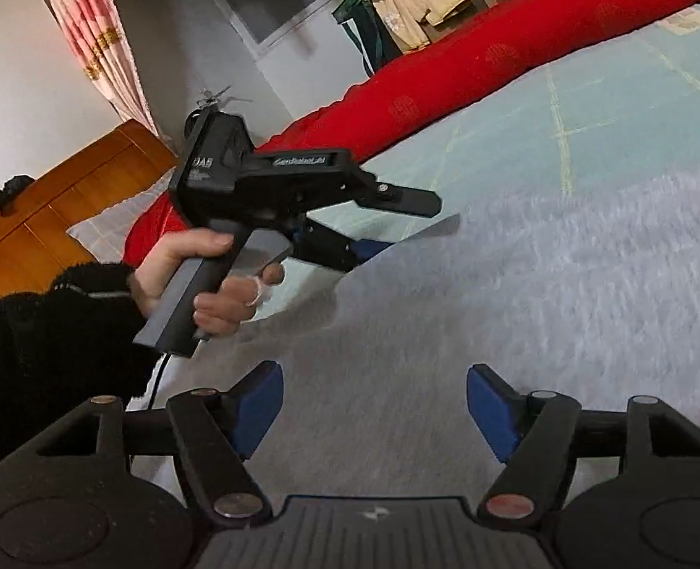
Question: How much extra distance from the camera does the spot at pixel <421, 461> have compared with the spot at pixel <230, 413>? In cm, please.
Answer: approx. 10.9 cm

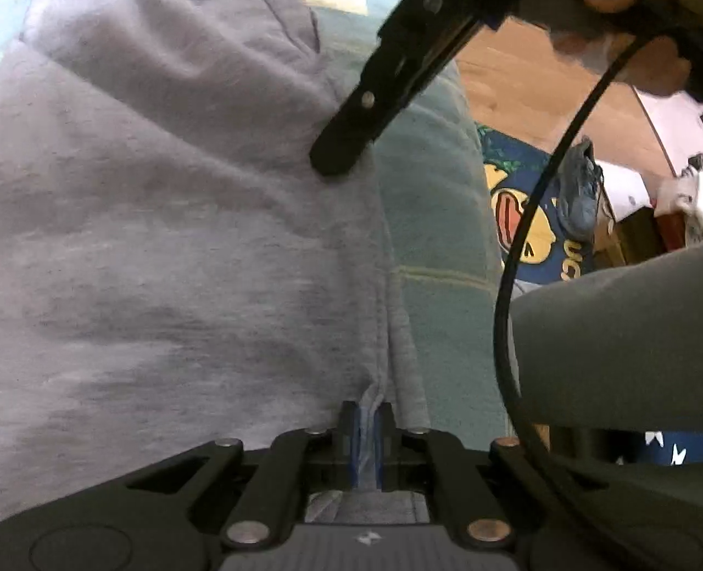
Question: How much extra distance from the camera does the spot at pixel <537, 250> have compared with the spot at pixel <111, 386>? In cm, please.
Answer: approx. 73.0 cm

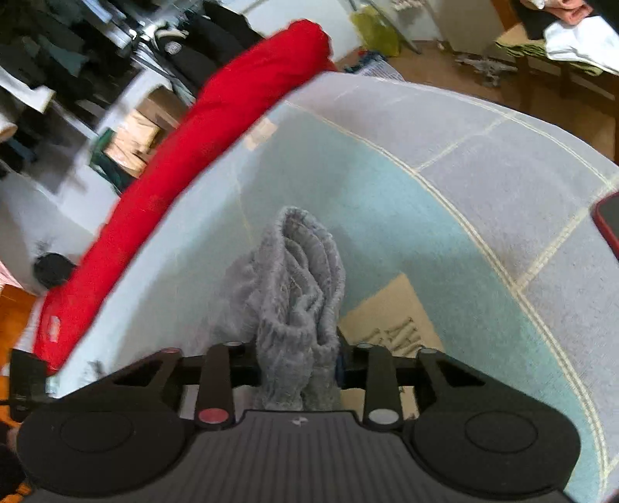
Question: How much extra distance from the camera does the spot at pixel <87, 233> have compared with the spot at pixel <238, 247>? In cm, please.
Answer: approx. 178.8 cm

